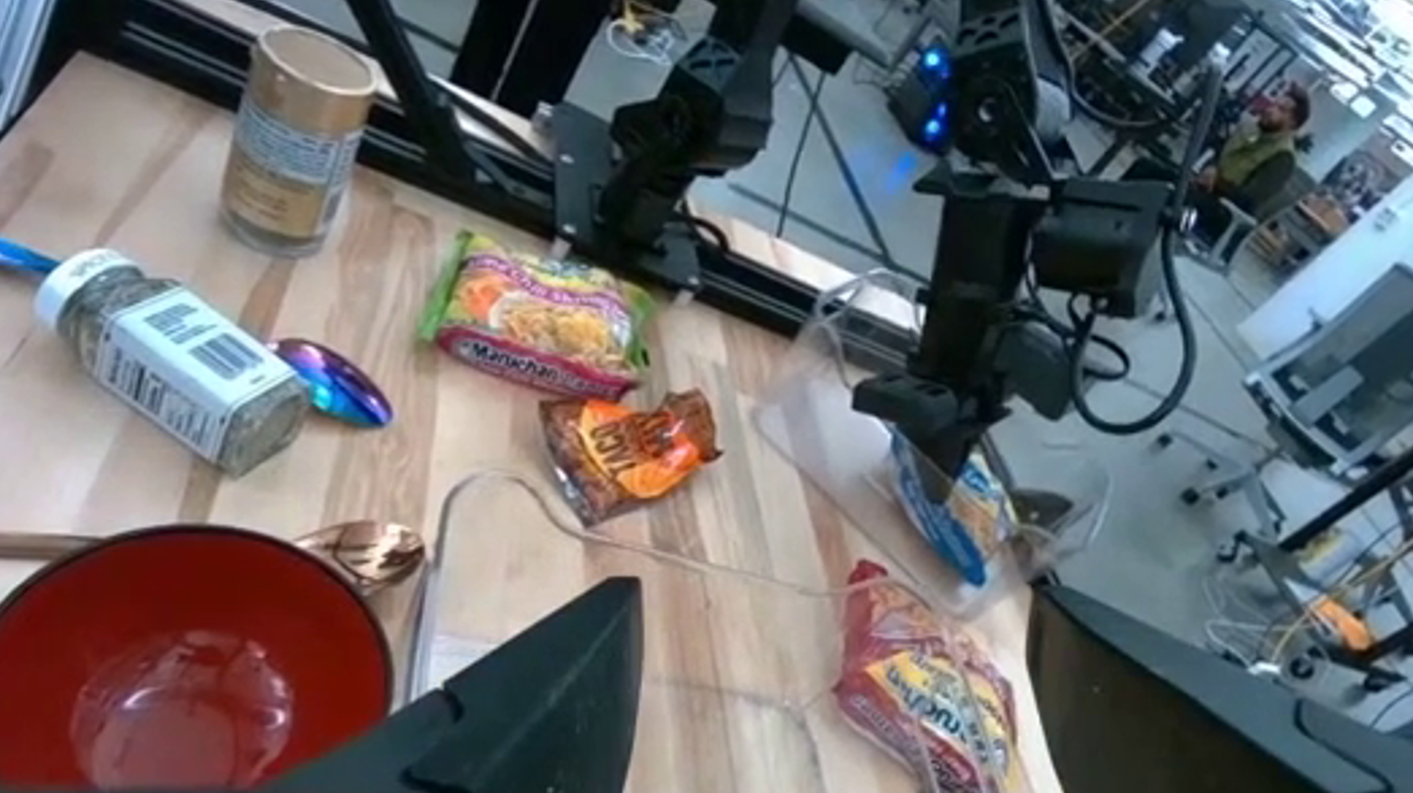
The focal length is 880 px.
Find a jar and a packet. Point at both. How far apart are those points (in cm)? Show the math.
Jar: at (166, 353), depth: about 37.2 cm
Packet: at (537, 318), depth: about 54.5 cm
Offset in the image plane: about 12.4 cm
Depth offset = 54.5 - 37.2 = 17.3 cm
Straight-line distance = sqrt(offset in the image plane^2 + depth offset^2) = sqrt(12.4^2 + 17.3^2) = 21.3 cm
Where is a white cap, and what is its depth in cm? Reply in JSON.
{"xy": [93, 261], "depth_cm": 37.9}
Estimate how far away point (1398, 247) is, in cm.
452.7
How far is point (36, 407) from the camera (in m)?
0.369
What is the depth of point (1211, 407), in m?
4.659
